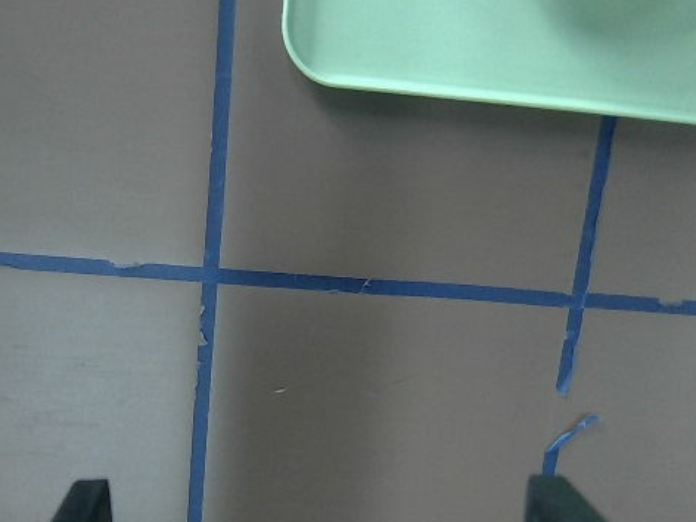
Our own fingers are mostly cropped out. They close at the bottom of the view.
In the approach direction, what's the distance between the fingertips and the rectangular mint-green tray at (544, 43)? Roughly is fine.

29 cm

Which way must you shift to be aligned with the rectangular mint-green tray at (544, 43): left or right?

Right

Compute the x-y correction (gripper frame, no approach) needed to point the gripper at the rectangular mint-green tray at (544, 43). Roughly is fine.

15 cm right; 15 cm up

